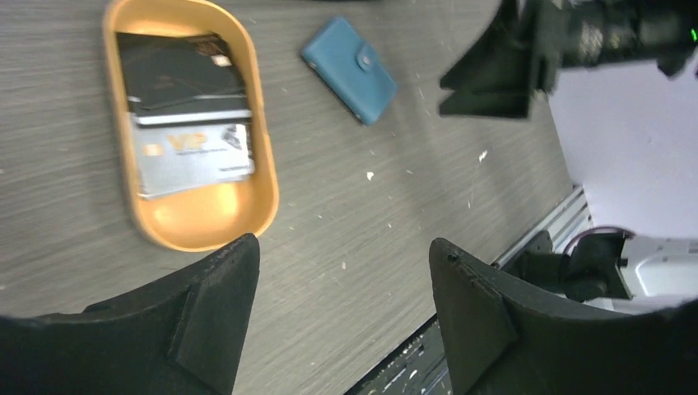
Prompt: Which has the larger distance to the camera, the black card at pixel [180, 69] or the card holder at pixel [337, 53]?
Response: The card holder

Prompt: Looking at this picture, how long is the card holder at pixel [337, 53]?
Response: 10.7 centimeters

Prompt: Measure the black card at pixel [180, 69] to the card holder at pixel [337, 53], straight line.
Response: 16.4 centimeters

